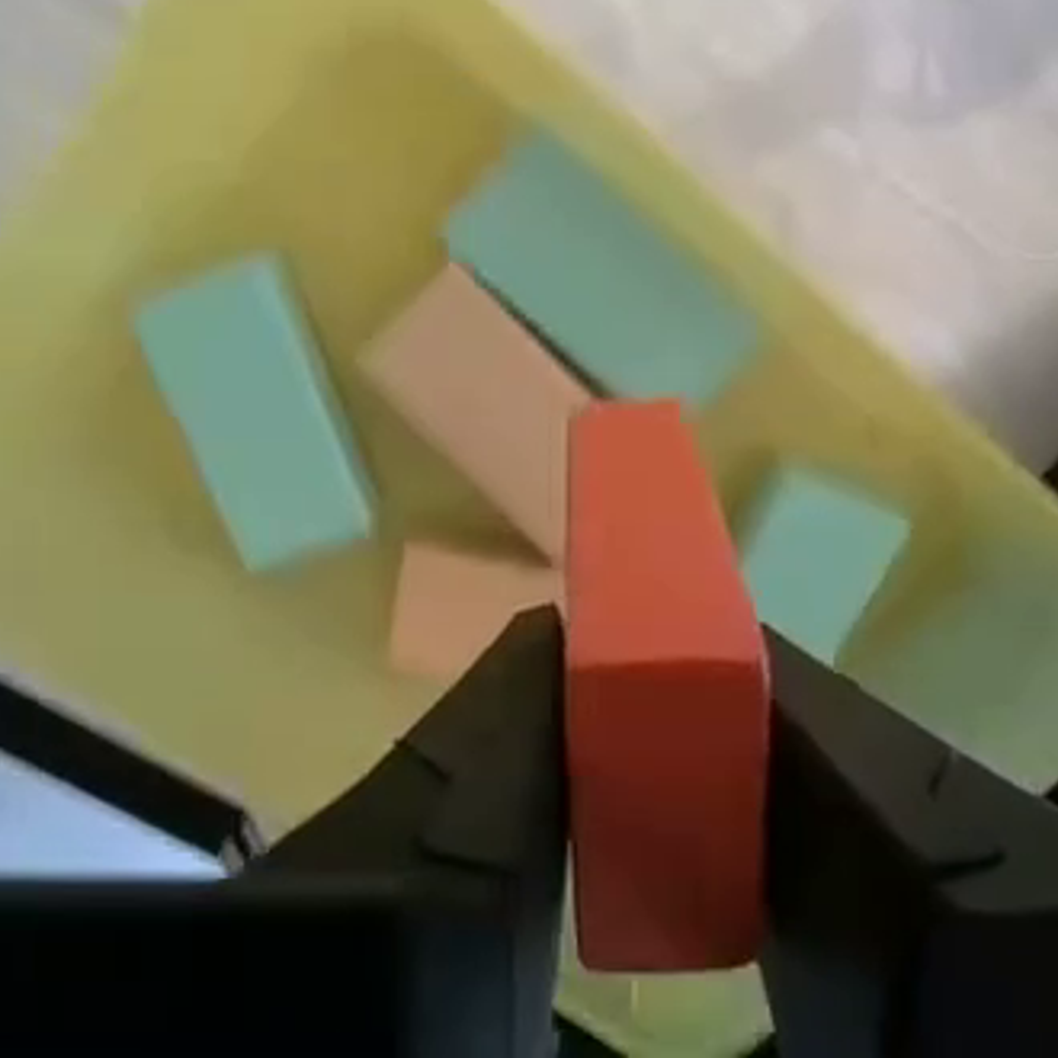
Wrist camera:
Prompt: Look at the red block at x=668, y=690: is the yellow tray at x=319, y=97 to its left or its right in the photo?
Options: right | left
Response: left

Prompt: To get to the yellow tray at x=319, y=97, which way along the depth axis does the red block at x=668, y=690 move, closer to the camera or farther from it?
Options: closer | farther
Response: farther

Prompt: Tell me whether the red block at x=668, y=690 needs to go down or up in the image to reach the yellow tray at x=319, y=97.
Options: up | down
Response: up

